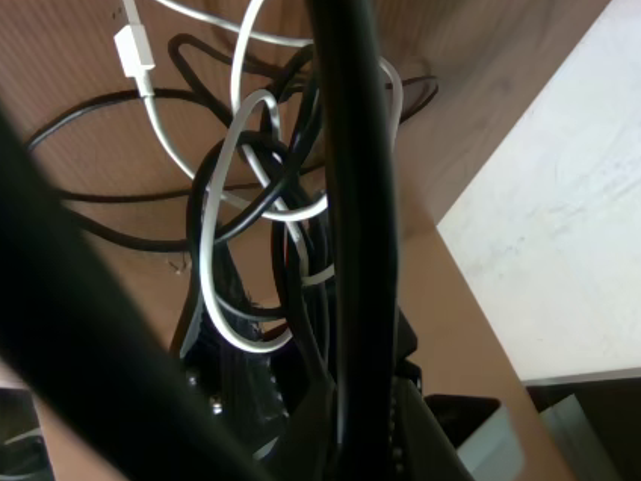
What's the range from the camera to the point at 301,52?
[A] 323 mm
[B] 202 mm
A
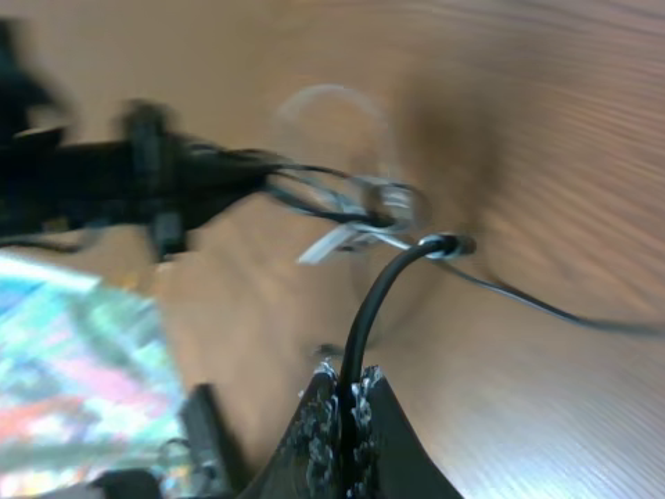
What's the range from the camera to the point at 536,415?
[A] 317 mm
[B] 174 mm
A
